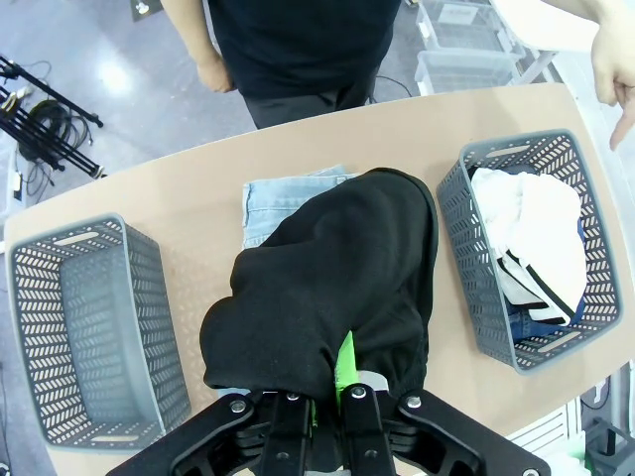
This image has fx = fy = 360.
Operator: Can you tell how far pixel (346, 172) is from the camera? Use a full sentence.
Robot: From where the picture was taken, pixel (346, 172) is about 0.538 metres away.
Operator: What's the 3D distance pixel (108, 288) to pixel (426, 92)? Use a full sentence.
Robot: Measured in 3D, the distance from pixel (108, 288) to pixel (426, 92) is 1.410 metres.
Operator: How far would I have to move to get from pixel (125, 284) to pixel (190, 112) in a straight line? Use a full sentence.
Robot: Between pixel (125, 284) and pixel (190, 112), the distance is 1.224 metres.
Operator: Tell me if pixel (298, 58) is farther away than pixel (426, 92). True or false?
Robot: false
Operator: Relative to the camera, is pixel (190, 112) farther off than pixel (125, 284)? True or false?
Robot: true
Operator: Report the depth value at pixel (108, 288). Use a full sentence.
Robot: The depth of pixel (108, 288) is 0.500 metres.
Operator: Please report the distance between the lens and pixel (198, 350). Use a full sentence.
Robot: Pixel (198, 350) lies at roughly 0.492 metres from the camera.
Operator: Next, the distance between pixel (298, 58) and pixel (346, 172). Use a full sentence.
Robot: The distance of pixel (298, 58) from pixel (346, 172) is about 0.214 metres.
